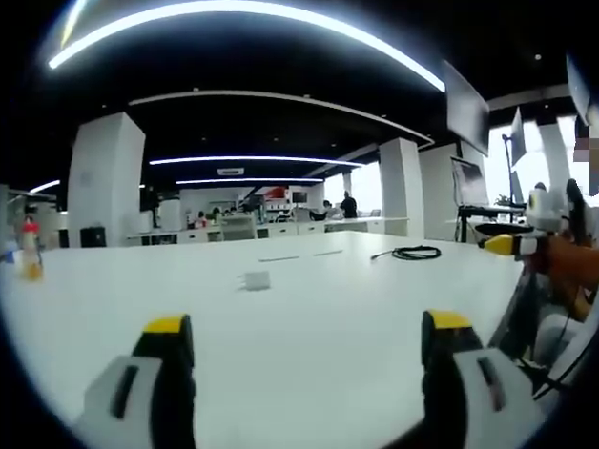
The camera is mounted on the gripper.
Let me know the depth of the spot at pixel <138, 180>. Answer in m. 2.661m or so.
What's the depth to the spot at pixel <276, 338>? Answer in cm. It's 20.4cm away.
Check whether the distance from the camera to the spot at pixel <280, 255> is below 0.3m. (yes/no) no
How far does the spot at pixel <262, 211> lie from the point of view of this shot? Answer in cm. Around 590.5cm.
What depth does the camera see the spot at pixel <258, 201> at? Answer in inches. It's roughly 231.3in from the lens.
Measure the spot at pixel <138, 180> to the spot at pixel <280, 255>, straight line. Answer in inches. I'd say 139.7in.
